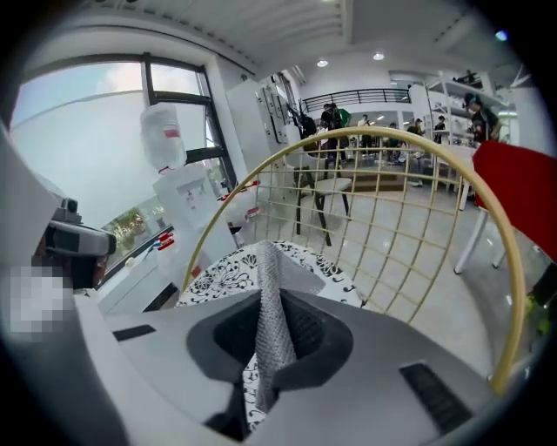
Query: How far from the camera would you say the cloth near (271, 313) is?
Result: 87 millimetres
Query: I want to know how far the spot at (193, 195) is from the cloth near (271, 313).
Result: 940 millimetres
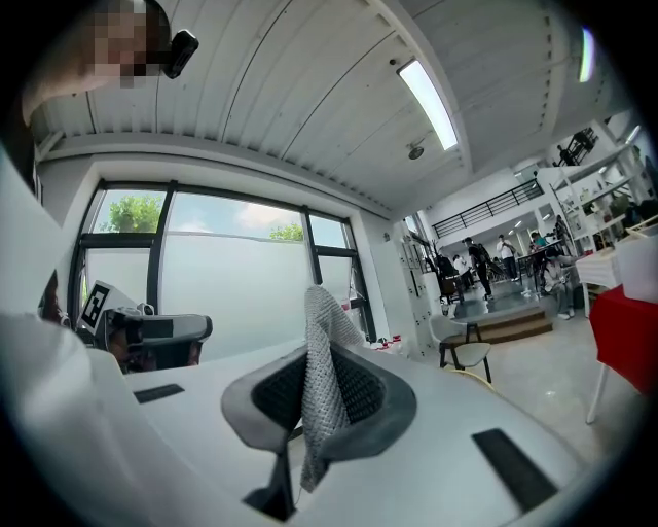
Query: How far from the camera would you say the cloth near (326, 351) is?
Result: 92 millimetres
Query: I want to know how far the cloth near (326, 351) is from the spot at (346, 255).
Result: 2513 millimetres
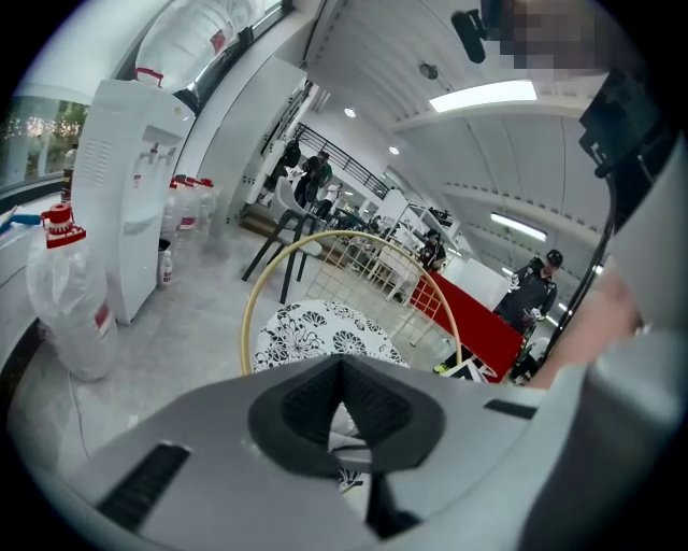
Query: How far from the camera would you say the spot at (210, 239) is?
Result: 1327 millimetres
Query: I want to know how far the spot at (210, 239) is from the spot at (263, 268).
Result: 641 millimetres
